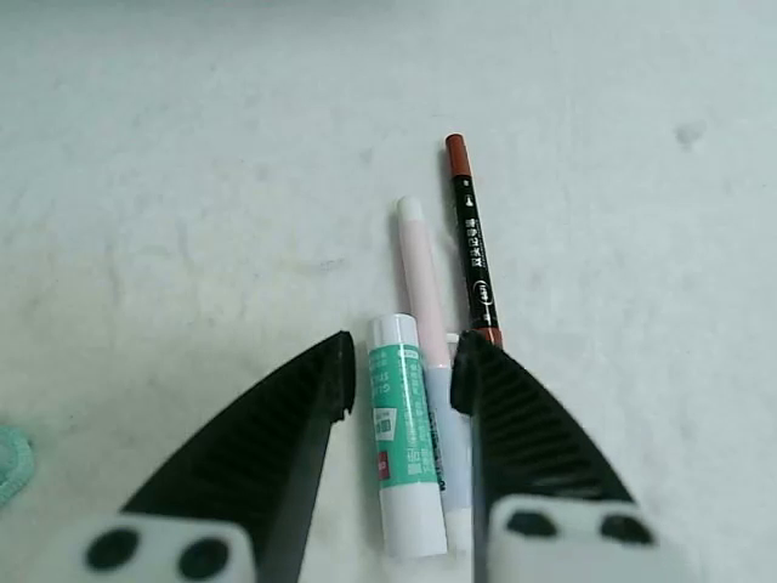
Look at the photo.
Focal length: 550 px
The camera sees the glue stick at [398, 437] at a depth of 215 mm.
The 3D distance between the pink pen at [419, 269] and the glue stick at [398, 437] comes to 85 mm.
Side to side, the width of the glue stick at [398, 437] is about 22 mm.
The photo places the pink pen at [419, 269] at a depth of 265 mm.
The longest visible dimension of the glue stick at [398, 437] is 96 mm.
